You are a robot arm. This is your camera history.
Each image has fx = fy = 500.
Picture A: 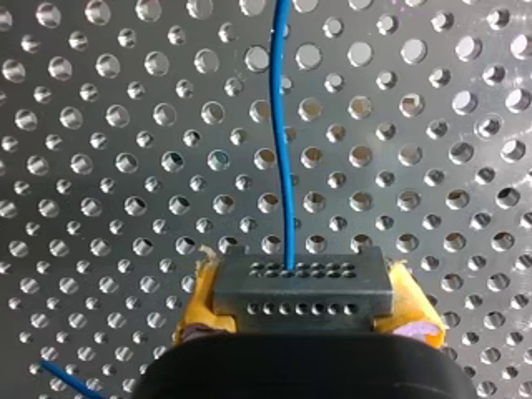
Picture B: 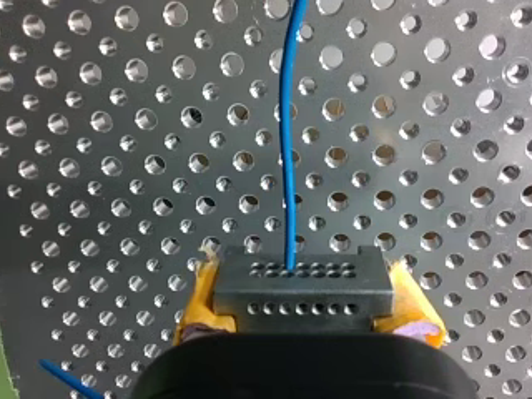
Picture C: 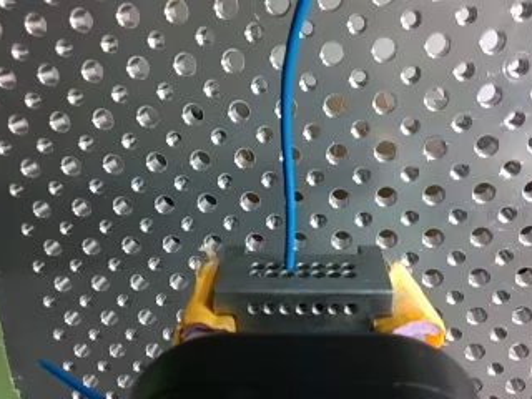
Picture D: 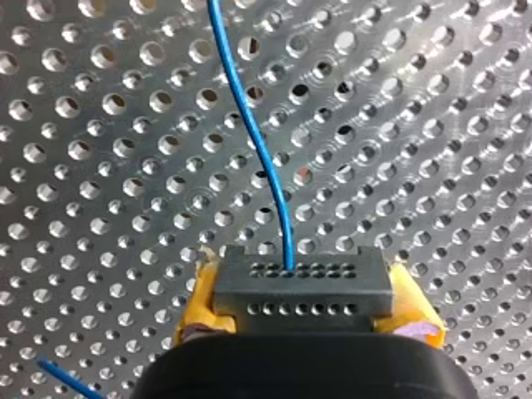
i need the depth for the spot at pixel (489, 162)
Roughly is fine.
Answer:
Around 9 inches.
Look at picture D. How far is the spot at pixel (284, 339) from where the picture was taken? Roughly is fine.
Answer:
Around 3 inches.
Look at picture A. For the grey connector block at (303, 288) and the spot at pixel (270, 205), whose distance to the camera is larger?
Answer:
The spot at pixel (270, 205).
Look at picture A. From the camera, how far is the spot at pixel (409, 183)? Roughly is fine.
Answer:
Around 8 inches.
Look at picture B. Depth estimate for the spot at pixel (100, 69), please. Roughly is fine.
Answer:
Around 8 inches.
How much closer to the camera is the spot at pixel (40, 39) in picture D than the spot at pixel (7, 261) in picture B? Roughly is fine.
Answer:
2 inches.
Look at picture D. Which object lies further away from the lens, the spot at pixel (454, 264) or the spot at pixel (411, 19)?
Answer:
The spot at pixel (454, 264).
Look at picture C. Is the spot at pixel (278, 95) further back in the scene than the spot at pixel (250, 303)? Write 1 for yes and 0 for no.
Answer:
1
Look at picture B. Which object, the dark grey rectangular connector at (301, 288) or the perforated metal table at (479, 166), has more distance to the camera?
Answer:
The perforated metal table.
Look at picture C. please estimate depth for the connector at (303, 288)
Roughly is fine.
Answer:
Around 4 inches.
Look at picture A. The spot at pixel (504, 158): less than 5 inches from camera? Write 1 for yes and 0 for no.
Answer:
0
